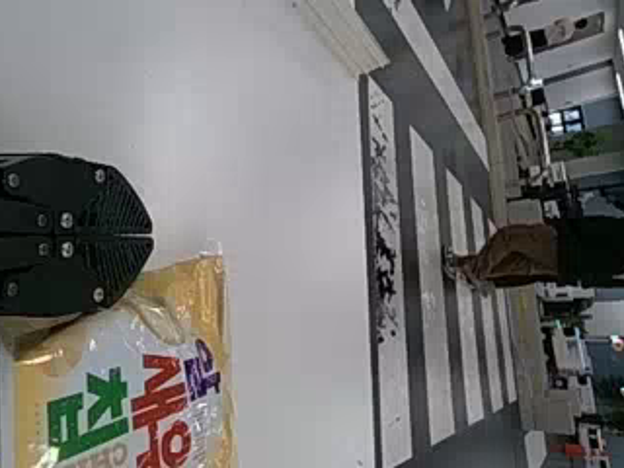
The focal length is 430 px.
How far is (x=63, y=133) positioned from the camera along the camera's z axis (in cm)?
20.4

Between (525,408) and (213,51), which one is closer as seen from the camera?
(213,51)

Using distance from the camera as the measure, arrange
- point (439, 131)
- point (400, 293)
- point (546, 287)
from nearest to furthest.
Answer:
point (400, 293), point (439, 131), point (546, 287)

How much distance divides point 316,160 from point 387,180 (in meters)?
2.339

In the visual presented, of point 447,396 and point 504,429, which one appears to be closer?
point 447,396

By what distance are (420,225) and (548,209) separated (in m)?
6.436

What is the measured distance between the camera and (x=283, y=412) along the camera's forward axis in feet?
1.046

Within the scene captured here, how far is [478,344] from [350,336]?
4.163 m

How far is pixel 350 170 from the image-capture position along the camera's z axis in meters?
0.480

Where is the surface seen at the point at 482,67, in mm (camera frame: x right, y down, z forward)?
(2587, -2546, 6598)

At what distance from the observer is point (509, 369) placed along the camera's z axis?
210.48 inches

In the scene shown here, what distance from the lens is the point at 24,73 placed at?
0.192 metres

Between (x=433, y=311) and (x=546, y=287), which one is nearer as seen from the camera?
(x=433, y=311)

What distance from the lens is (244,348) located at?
29.2 centimetres

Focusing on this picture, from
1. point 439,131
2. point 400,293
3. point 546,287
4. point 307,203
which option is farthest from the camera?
point 546,287

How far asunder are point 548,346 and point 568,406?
2772mm

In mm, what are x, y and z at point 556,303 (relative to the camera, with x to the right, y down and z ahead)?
(4865, 1383, 8755)

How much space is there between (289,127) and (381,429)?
6.893 ft

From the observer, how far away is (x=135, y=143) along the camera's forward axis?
240mm

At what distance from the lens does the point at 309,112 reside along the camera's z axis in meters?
0.420

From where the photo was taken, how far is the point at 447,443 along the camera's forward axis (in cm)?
296.9

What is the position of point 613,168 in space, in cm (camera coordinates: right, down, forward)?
(890.1, -194.3, 1308.0)

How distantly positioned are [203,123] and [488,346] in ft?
15.597
